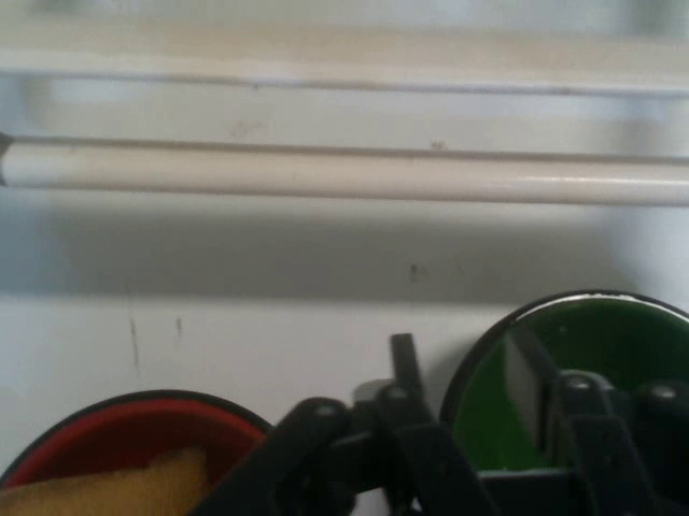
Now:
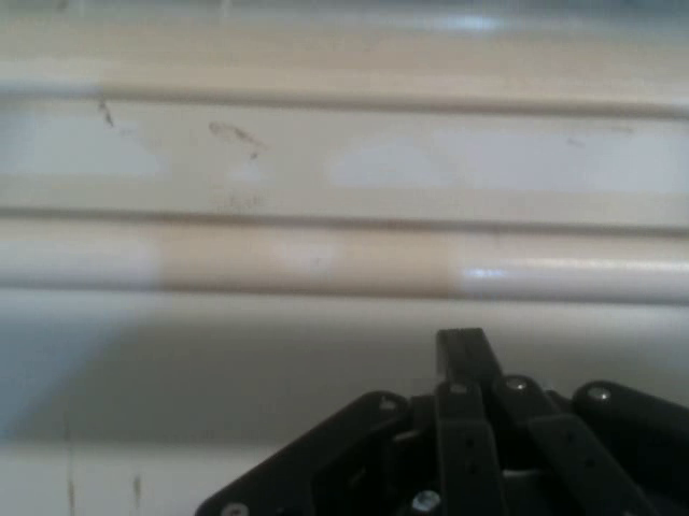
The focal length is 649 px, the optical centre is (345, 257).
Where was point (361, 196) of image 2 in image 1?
[338, 116]
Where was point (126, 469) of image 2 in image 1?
[170, 312]
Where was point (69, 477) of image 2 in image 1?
[131, 318]
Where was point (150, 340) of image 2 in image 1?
[182, 224]
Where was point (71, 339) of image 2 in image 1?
[125, 223]
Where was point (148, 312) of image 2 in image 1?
[179, 204]
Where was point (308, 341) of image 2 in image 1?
[297, 226]
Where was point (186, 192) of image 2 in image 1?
[204, 113]
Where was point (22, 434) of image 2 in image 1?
[95, 289]
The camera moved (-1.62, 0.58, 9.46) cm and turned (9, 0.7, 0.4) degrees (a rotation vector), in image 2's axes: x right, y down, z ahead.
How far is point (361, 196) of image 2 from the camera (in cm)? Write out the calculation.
Same point in image 1: (338, 116)
Lens distortion: small
Corrected for the turn = (338, 116) rotated by (-9, -0.7, -0.4) degrees = (330, 220)
Shift in x = 330 - 361 = -31 px
Pixels from centre = 330 - 345 = -15 px
Depth = (focal length * move right - pixels from centre * move ahead) / shift = (649 * (-1.62) - (-15) * 9.46) / (-31) = (-1051.38 - (-141.9)) / (-31) = -909.48 / (-31) = 29.3 cm
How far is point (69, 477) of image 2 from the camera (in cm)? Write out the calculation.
Same point in image 1: (131, 318)
Lens distortion: small
Corrected for the turn = (131, 318) rotated by (-9, -0.7, -0.4) degrees = (117, 425)
Shift in y = 425 - 477 = -52 px
Pixels from centre = 425 - 257 = 168 px
Depth = (focal length * move down - pixels from centre * move ahead) / shift = (649 * 0.58 - 168 * 9.46) / (-52) = (376.42 - 1589.28) / (-52) = -1212.86 / (-52) = 23.3 cm
